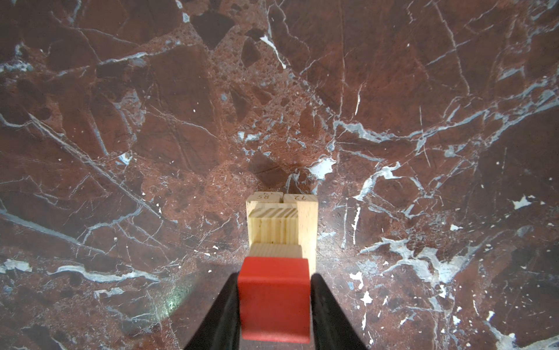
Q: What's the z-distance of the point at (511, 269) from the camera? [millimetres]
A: 166mm.
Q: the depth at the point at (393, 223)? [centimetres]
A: 16.7cm.
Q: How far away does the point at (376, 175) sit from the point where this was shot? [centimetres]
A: 16.0cm.
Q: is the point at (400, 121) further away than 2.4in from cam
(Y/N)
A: Y.
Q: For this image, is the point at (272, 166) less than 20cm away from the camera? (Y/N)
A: Y.
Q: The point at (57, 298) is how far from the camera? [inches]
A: 8.6in.
